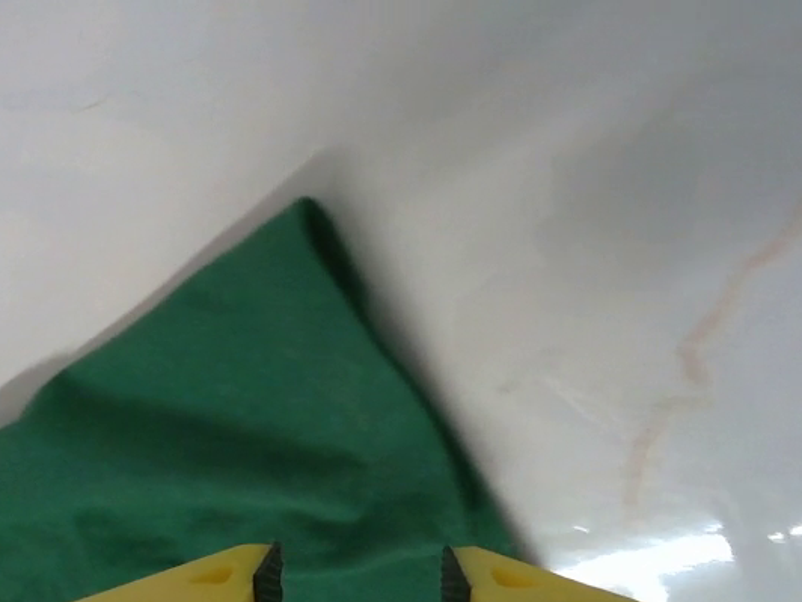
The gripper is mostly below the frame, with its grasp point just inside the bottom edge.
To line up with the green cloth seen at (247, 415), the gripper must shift left.
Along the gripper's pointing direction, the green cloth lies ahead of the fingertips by three inches.
